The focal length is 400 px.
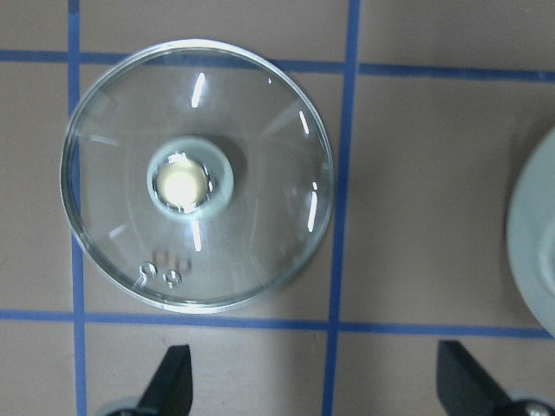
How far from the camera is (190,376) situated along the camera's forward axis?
0.146 meters

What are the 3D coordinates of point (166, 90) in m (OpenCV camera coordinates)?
(-0.098, -0.100, 0.342)

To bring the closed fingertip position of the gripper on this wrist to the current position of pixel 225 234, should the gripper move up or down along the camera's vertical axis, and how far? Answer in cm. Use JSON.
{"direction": "up", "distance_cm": 3.4}

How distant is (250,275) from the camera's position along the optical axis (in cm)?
36.4

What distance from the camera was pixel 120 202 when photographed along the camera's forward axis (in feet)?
1.166

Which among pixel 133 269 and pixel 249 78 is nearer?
pixel 249 78

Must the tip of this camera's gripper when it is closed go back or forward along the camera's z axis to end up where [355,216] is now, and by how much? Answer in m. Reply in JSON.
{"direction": "forward", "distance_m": 0.196}

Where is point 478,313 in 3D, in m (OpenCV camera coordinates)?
(0.181, 0.097, 0.367)

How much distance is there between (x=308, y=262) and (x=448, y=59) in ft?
0.693

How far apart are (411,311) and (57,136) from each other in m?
0.352

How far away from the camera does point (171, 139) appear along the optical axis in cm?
34.8

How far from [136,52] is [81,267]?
19.6 centimetres

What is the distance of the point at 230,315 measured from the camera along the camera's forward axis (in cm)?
36.9

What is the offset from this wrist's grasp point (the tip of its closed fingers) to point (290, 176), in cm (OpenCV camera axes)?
(-0.3, -8.6, 19.2)

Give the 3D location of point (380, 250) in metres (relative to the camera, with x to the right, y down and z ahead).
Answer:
(0.089, 0.039, 0.360)

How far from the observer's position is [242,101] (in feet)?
1.127

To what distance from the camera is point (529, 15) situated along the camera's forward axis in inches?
13.07

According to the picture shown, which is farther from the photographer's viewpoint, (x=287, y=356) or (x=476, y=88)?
(x=287, y=356)

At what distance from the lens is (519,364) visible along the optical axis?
374 mm

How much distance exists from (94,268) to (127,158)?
0.346 ft

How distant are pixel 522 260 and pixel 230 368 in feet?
0.918

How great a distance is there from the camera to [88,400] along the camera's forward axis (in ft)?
1.250

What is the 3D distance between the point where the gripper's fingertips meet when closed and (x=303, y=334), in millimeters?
219

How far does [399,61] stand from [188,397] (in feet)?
0.998
